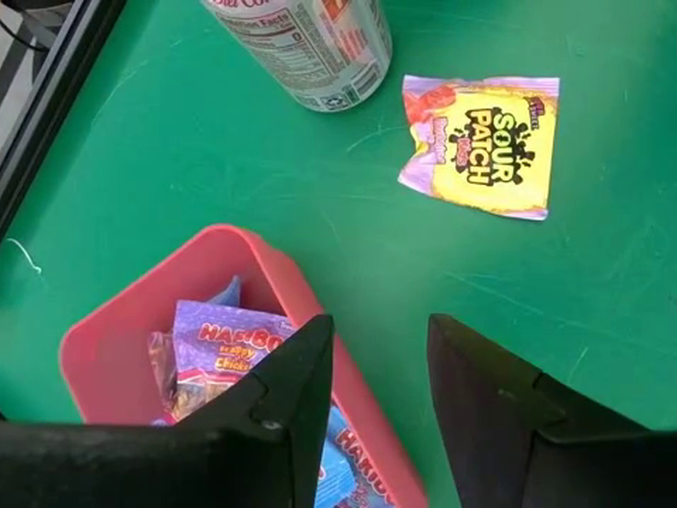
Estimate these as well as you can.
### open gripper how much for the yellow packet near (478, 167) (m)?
0.067 m

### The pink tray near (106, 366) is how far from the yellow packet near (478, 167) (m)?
0.227 m

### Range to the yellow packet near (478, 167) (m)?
0.227 m

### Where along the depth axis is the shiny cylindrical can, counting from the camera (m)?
0.187 m

